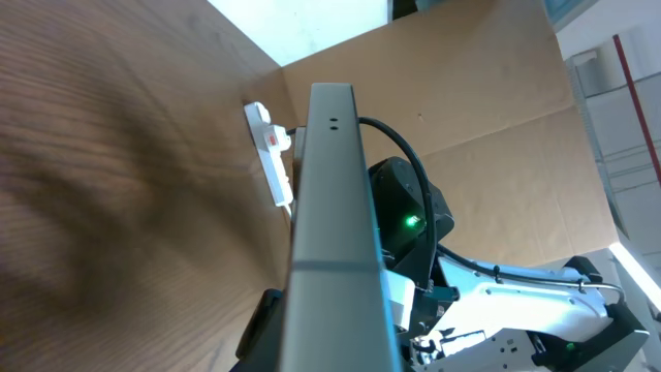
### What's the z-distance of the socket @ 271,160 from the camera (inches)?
About 26.1 in from the camera.

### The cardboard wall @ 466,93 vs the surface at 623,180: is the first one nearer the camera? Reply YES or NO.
YES

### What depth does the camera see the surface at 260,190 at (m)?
0.621 m.

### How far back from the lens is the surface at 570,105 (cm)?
Approximately 90.9 cm.

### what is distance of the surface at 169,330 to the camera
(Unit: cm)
Depth: 30.6 cm.

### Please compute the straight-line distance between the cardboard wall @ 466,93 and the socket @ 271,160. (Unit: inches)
Around 24.6 in.

